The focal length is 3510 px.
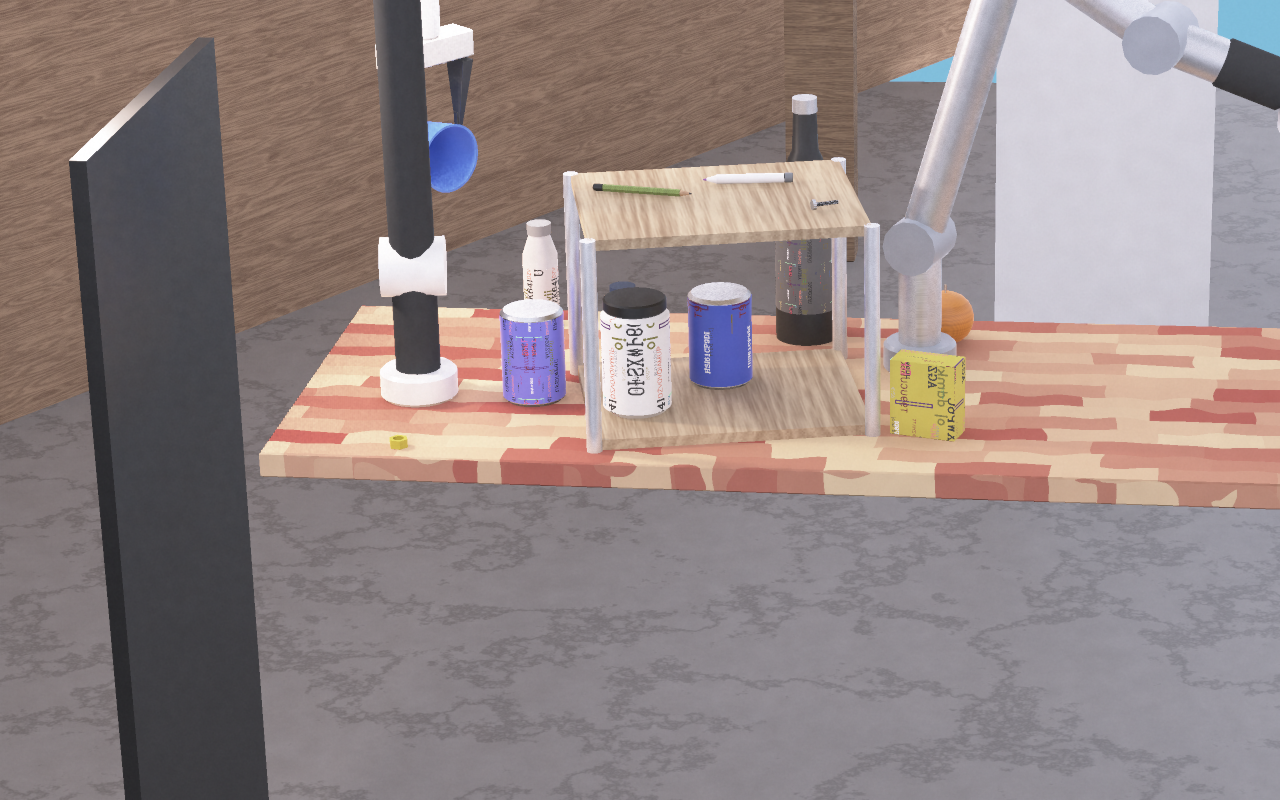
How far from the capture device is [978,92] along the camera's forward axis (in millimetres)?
4001

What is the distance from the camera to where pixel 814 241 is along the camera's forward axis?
13.805ft

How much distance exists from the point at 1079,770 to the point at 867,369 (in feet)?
4.49

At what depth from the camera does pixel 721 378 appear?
4.08 meters

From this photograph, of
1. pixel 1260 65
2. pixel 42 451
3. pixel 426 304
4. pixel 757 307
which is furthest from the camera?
pixel 757 307

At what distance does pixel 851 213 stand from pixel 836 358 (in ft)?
0.96

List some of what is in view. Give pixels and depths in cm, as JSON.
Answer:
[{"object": "can", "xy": [533, 353], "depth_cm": 405.5}, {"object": "bottle", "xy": [540, 263], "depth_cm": 430.5}]

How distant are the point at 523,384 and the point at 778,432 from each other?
1.038 ft

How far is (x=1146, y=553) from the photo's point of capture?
5.86 metres

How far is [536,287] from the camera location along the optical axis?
4316mm

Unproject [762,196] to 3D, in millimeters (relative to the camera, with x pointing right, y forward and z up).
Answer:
(139, 3995, 232)

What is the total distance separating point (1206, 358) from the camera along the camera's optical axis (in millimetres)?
4174

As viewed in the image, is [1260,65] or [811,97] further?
[811,97]

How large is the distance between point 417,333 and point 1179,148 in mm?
2352

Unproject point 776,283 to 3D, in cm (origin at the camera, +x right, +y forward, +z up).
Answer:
(16.6, 425.6, 14.1)

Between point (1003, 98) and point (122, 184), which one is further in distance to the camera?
point (1003, 98)

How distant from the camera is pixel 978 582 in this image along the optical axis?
18.914ft

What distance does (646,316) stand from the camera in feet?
12.99
